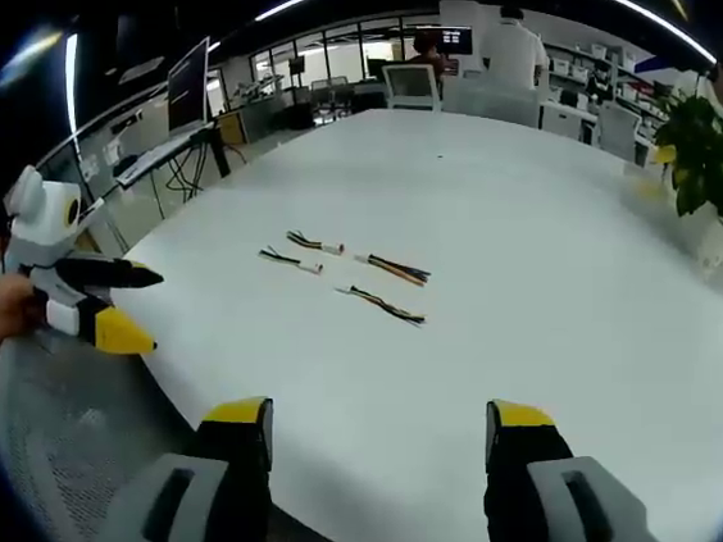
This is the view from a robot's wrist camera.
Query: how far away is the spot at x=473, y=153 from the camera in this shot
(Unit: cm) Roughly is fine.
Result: 55 cm
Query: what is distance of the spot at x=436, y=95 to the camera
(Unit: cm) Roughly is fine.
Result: 187 cm
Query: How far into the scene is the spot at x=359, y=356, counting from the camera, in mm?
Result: 213 mm
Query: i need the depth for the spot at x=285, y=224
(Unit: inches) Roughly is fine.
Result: 15 in
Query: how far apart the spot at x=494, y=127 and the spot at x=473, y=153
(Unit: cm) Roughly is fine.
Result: 38 cm
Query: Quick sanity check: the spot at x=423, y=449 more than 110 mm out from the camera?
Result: Yes
